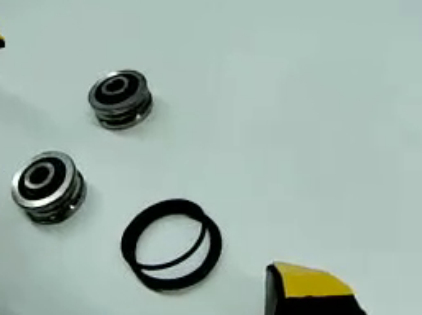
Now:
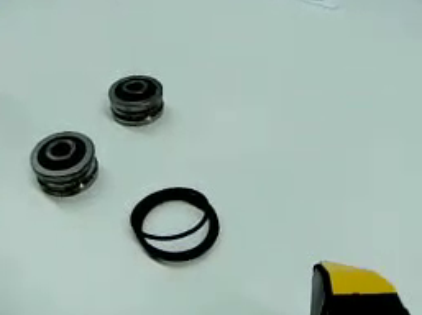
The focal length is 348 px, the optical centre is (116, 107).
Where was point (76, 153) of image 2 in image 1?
[55, 177]
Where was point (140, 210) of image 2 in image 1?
[131, 233]
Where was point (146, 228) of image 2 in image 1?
[140, 256]
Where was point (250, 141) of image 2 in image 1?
[252, 127]
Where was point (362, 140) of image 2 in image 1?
[382, 102]
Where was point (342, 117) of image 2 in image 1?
[356, 77]
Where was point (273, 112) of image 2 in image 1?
[276, 85]
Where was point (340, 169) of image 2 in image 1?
[360, 144]
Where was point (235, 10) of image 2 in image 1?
out of view
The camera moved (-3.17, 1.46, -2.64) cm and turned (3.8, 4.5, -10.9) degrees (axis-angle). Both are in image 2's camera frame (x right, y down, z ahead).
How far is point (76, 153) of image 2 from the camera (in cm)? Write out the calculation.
Same point in image 1: (55, 177)
Lens distortion: small
With the camera's turn undone = (55, 177) rotated by (-3.8, -4.5, 10.9) degrees = (11, 187)
Shift in x = 11 − 76 = -65 px
Pixels from centre = 11 − 116 = -105 px
Depth = (focal length × move right − pixels from centre × move ahead) / shift = (348 × (-3.17) − (-105) × (-2.64)) / (-65) = (-1103.16 − 277.2) / (-65) = -1380.36 / (-65) = 21.2 cm
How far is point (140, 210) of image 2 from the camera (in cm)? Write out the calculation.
Same point in image 1: (131, 233)
Lens distortion: too large to triangulate
Depth by eye ≈ 18.9 cm
